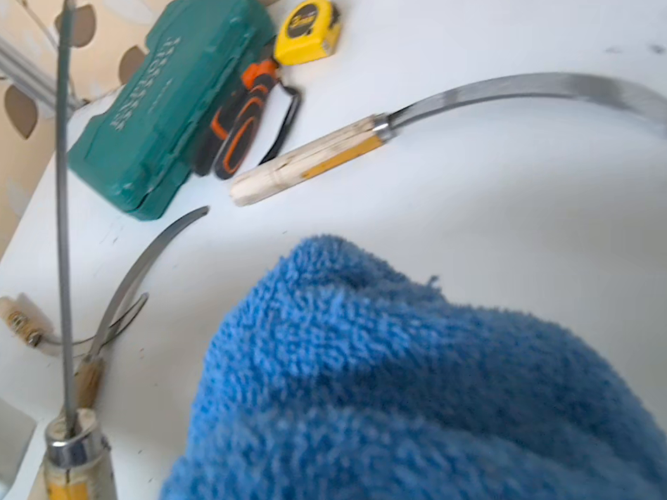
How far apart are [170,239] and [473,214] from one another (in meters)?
0.272

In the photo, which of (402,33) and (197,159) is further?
(197,159)

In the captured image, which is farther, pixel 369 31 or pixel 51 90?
pixel 51 90

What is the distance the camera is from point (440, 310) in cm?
7.9

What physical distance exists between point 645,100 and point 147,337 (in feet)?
1.183

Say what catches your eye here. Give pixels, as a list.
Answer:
- rag (428,468)

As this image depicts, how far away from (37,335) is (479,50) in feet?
1.574

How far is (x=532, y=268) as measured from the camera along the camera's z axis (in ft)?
0.834

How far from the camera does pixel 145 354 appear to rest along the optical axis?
374 mm

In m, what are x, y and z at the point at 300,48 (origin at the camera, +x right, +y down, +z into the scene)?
(-0.032, -0.170, 0.423)

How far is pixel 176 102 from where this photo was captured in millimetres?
437

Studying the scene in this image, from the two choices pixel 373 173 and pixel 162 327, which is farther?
pixel 162 327

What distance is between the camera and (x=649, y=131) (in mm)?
259

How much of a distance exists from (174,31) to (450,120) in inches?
13.81

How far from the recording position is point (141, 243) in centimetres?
45.7

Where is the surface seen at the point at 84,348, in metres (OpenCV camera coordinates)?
(-0.241, 0.089, 0.423)

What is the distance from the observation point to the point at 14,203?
73.4 centimetres

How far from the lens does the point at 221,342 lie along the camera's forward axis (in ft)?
0.265
